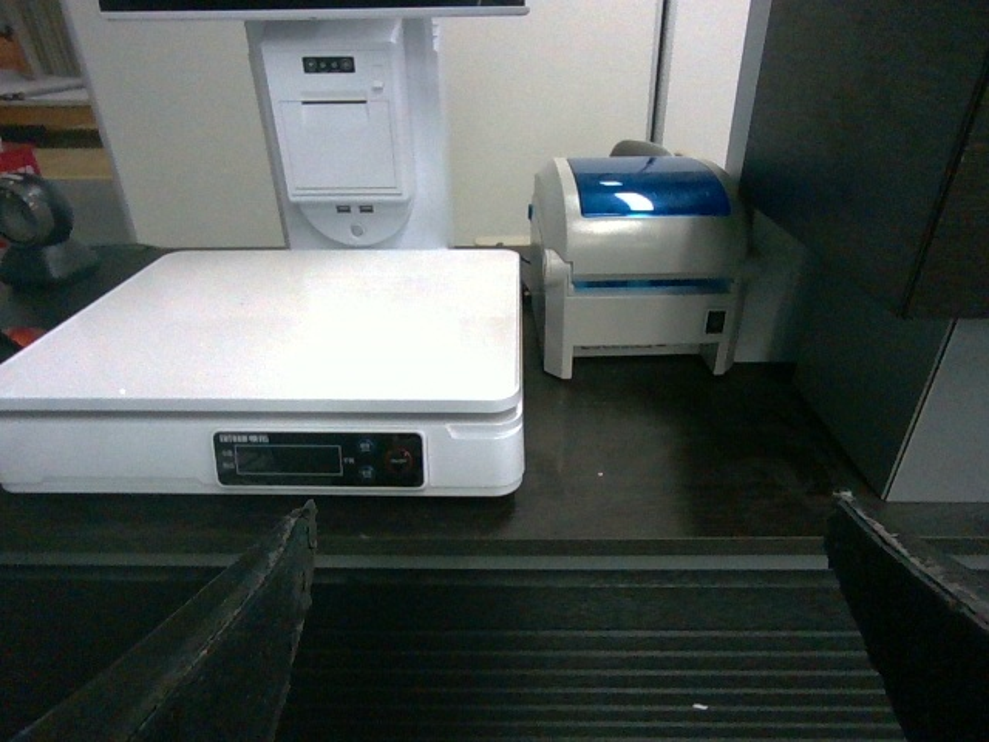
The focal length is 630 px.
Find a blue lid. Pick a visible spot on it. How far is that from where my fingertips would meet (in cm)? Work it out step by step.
Where the fingertips would meet: at (563, 528), depth ≈ 10.1 cm
Blue lid: at (615, 186), depth ≈ 51.9 cm
Forward = object depth − fingertip depth = 51.9 − 10.1 = 41.8 cm
Right of the fingertips ≈ 8.0 cm
Down from the fingertips ≈ -18.8 cm
Distance = √(forward² + right² + down²) = √(41.8² + 8.0² + (-18.8)²) = 46.5 cm
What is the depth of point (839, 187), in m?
0.36
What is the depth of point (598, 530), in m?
0.41
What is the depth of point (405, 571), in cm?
40.8
